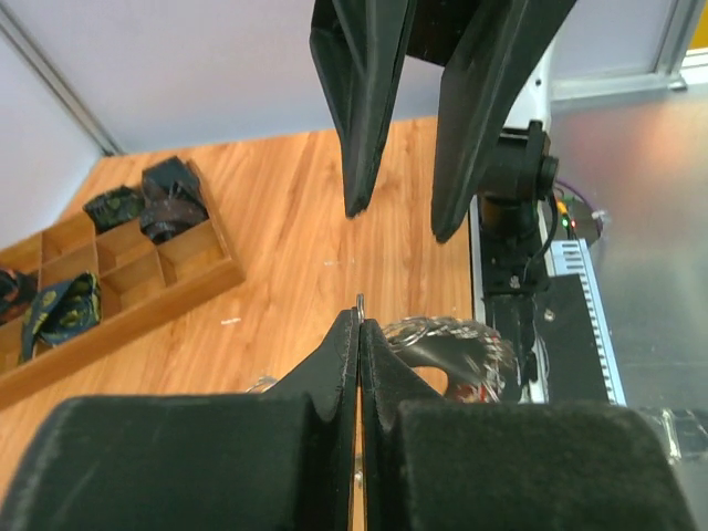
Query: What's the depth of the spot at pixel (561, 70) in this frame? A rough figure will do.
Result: 67cm
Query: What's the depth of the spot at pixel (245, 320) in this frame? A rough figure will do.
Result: 54cm
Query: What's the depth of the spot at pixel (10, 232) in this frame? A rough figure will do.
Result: 70cm
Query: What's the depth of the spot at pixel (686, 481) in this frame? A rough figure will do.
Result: 34cm
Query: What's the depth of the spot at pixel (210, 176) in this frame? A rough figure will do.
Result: 74cm
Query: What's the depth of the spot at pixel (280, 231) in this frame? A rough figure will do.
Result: 62cm
